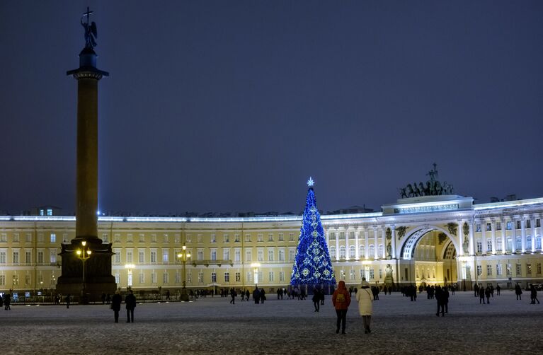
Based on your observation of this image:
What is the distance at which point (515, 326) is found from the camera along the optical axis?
2520cm

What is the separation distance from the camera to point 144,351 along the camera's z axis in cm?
1872

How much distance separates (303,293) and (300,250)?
7.27 meters

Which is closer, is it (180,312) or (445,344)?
(445,344)

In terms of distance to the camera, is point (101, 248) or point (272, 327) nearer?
point (272, 327)

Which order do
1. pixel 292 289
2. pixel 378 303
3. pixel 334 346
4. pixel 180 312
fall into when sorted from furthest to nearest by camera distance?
pixel 292 289 → pixel 378 303 → pixel 180 312 → pixel 334 346

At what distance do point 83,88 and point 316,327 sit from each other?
33.3 meters

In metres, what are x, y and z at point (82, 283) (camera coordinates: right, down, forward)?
(-11.62, 6.55, 53.69)

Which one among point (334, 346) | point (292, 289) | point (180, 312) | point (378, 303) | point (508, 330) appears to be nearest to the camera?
point (334, 346)

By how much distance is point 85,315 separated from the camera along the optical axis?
1469 inches

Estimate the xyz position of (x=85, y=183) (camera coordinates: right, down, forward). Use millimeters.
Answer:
(-11611, 375, 54469)

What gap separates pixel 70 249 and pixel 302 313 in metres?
22.3

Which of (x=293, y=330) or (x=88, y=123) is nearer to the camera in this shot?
(x=293, y=330)

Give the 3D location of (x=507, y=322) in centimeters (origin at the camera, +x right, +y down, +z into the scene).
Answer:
(743, 457, 2755)

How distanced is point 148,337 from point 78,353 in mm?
4494

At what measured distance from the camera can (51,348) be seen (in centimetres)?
1955

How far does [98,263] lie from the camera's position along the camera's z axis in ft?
179

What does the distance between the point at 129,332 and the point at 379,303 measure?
1196 inches

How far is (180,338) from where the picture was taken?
72.8 ft

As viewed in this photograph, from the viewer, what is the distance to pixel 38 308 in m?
49.2

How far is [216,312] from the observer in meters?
40.8

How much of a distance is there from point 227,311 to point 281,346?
75.2 ft

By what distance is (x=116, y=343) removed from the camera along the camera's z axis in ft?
68.5
